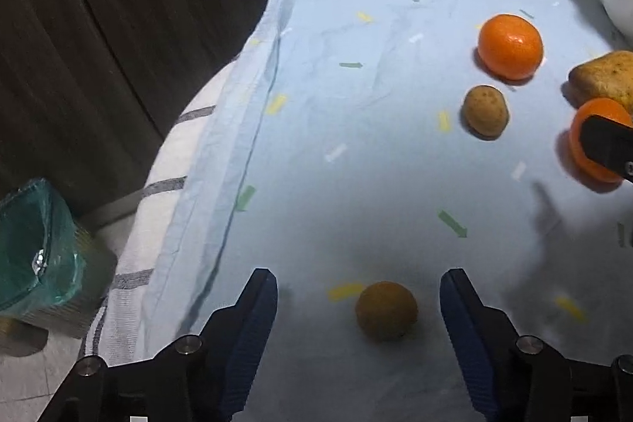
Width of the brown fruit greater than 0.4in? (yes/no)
yes

